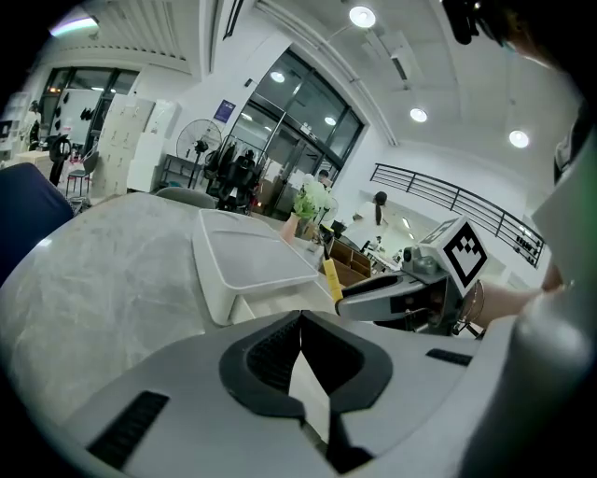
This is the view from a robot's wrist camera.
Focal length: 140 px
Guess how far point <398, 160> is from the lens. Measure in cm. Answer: 415.0 cm
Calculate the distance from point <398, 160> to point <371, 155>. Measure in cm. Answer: 104.6 cm
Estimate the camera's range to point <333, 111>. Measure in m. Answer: 3.411 m
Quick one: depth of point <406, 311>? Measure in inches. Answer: 4.7 in
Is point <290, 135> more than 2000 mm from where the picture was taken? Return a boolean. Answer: True
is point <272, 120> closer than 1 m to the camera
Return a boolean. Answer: False
